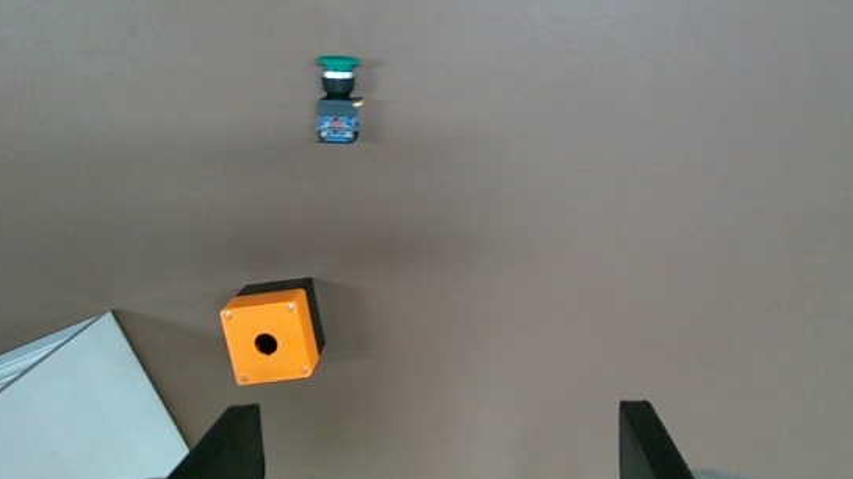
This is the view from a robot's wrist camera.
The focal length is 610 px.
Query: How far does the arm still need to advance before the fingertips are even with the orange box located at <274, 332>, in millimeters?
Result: 391 mm.
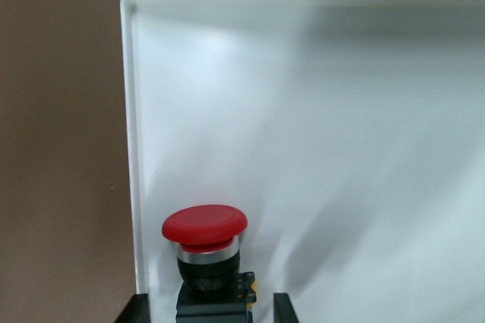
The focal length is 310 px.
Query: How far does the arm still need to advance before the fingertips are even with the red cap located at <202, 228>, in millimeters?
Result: 8 mm.
